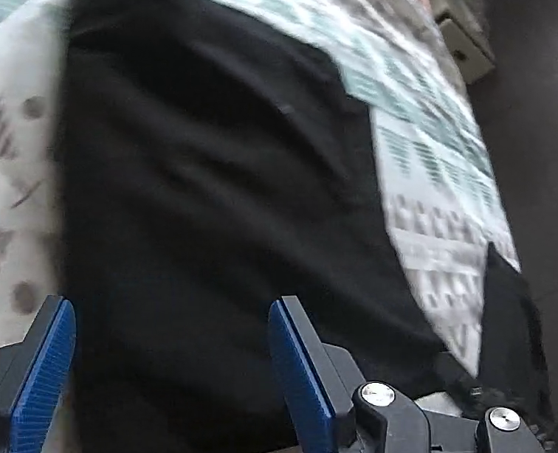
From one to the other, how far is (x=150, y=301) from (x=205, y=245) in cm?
4.2

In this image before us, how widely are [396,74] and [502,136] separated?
1.19 m

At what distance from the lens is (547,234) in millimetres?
1452

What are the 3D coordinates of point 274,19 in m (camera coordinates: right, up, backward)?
(0.003, 0.245, -0.505)

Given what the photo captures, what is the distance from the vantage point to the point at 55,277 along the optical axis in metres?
0.23

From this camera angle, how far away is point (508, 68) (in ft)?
5.36

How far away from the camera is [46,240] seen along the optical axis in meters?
0.23

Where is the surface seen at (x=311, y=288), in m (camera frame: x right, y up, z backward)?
(0.020, -0.036, -0.262)

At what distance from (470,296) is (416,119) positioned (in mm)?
277

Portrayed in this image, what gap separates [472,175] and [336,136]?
53.5cm

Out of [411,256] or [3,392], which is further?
[411,256]

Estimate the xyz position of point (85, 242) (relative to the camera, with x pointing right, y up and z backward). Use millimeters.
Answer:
(-99, -9, -219)

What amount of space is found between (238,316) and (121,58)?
0.579 feet

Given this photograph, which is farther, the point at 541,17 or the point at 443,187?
the point at 541,17

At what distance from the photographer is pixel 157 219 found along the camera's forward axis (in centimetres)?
23.0

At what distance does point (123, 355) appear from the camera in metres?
0.20

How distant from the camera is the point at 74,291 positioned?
0.700 feet

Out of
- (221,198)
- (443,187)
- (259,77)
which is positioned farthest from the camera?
(443,187)

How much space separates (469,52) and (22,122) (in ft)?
5.68

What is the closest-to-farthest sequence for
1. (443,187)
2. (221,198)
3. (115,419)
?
1. (115,419)
2. (221,198)
3. (443,187)

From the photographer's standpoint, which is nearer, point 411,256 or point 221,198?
point 221,198

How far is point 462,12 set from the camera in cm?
151.0

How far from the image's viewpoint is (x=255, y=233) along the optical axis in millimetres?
254
